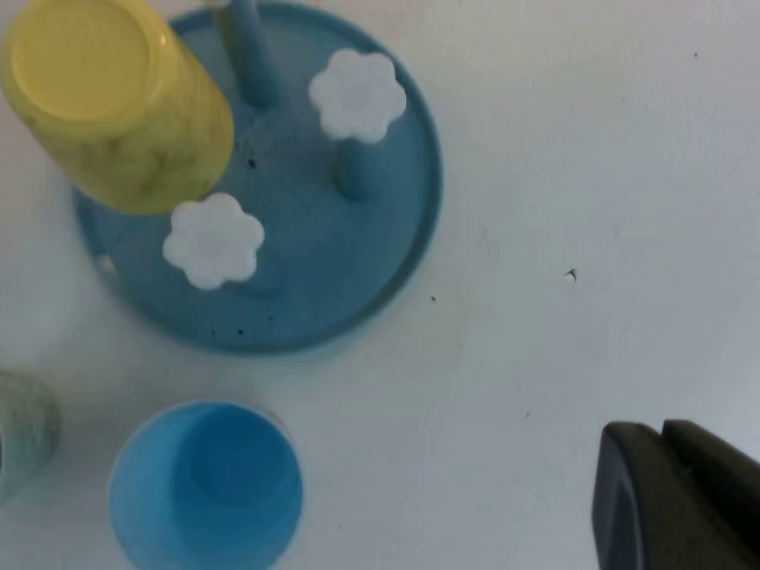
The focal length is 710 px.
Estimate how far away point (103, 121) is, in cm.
24.2
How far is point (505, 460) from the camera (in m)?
0.388
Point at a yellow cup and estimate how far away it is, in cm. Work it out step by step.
Position in the image: (120, 100)
Edges: (49, 155), (182, 42)
Apparent span = √((182 - 49)² + (155 - 42)²) = 175 px
True span ≈ 6.3 cm
Distance = focal length · true span / apparent span = 710 · 6.3 / 175 = 25.6 cm
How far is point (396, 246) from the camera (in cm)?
39.8
